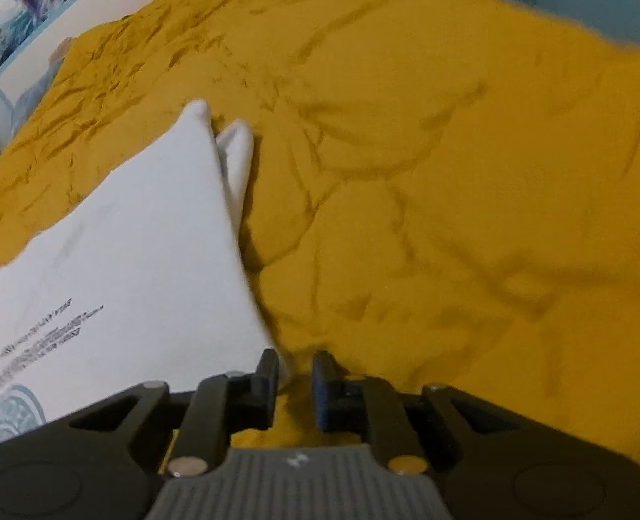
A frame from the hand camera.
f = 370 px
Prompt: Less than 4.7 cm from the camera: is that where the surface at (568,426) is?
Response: No

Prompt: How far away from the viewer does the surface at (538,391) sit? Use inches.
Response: I'd estimate 5 in.

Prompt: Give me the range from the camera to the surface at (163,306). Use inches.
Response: I'd estimate 9 in.

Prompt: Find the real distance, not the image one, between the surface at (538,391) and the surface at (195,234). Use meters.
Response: Estimated: 0.23 m.

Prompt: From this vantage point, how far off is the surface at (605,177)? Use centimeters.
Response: Its depth is about 17 cm.

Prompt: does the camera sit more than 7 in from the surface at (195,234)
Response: Yes

